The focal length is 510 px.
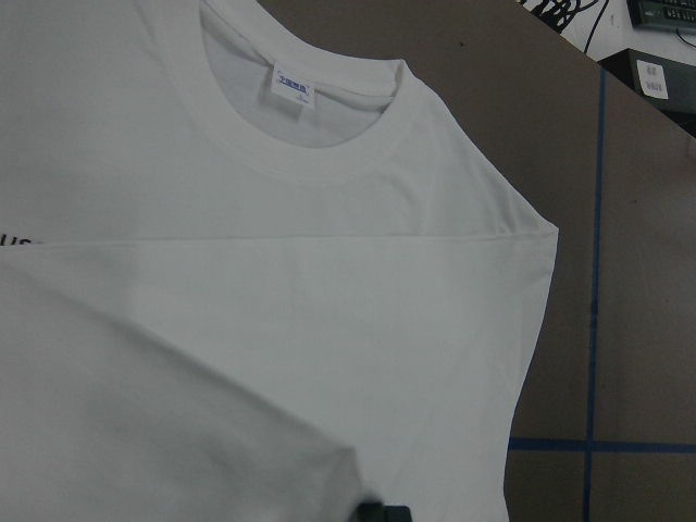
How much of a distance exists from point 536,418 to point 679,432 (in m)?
0.269

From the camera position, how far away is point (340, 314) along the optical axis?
32.8cm

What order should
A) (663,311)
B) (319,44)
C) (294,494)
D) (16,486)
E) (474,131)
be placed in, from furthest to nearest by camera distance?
(663,311) > (474,131) > (319,44) > (294,494) > (16,486)

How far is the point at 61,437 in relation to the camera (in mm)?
232

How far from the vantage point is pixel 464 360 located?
382 millimetres

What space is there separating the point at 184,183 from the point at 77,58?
0.080 metres

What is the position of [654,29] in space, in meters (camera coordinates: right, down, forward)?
(0.539, -0.413, 0.886)

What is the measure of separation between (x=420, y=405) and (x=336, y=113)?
21.0 cm

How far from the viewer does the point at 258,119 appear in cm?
31.1

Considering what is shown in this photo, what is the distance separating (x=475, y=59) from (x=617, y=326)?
1.008 feet

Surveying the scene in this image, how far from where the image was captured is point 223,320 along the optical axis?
11.13 inches

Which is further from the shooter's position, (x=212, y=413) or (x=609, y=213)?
(x=609, y=213)

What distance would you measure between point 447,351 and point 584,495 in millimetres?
223

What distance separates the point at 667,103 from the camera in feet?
2.394

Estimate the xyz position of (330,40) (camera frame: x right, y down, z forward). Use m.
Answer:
(-0.013, -0.154, 0.349)

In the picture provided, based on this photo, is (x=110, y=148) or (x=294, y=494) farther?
(x=294, y=494)

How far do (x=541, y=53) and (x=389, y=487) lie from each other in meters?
0.420

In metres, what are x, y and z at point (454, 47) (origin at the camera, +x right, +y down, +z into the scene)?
(0.088, -0.181, 0.422)

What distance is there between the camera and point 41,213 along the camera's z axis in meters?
0.239

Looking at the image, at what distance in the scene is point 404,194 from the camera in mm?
371

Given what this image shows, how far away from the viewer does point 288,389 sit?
0.984 ft

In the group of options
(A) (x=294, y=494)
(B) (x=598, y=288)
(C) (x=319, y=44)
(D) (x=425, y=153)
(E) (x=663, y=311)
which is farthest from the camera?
(E) (x=663, y=311)

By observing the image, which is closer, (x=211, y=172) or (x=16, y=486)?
(x=16, y=486)
